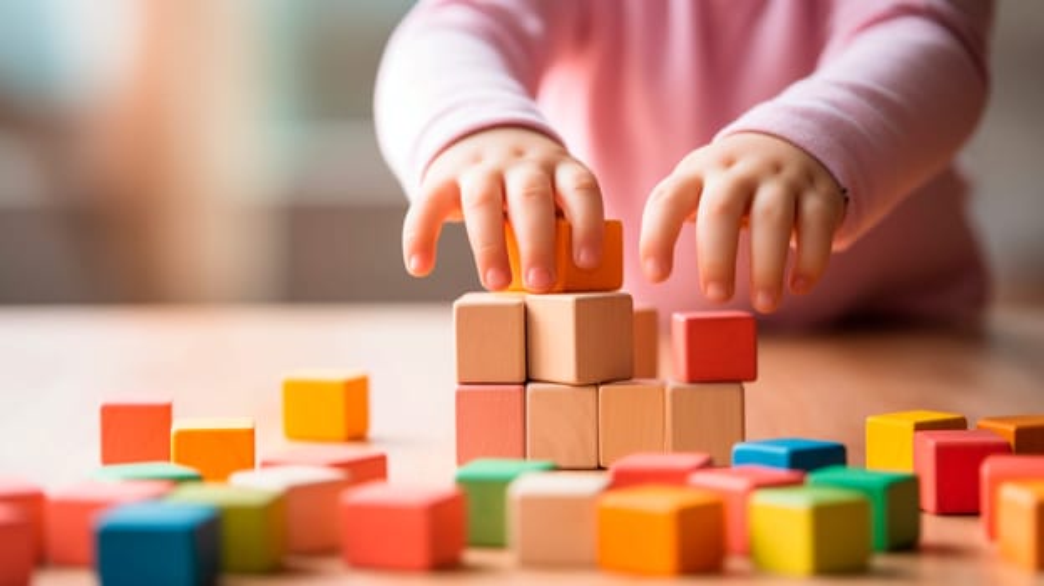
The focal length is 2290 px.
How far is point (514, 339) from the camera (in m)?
0.776
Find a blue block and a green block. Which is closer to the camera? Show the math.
Blue block: at (790, 452), depth ≈ 70.2 cm
Green block: at (243, 523), depth ≈ 63.0 cm
Depths: 63.0 < 70.2
Closer to the camera: green block
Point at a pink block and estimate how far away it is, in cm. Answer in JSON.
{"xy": [84, 513], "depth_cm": 64.4}
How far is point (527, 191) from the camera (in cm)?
81.7
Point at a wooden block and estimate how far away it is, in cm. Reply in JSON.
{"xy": [660, 531], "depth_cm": 62.1}
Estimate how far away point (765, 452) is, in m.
0.705
